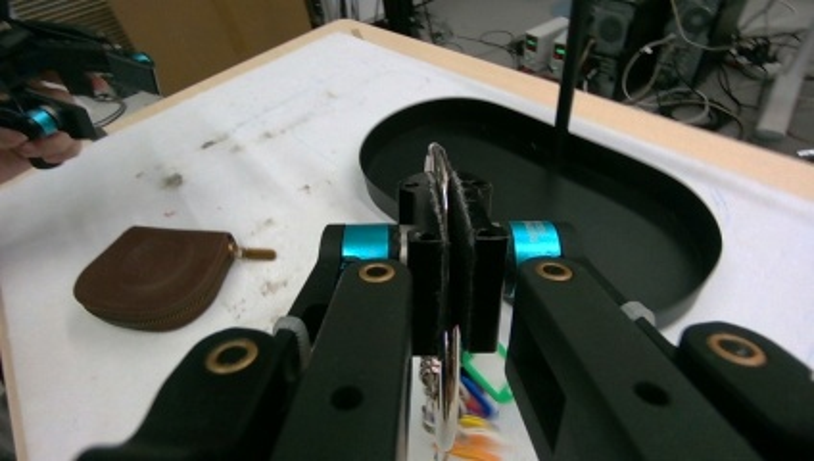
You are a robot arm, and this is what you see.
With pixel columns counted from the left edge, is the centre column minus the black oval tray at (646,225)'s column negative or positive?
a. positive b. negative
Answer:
b. negative
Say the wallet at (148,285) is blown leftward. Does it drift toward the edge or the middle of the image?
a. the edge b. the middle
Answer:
a. the edge
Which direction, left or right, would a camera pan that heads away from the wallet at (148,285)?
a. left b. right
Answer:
b. right
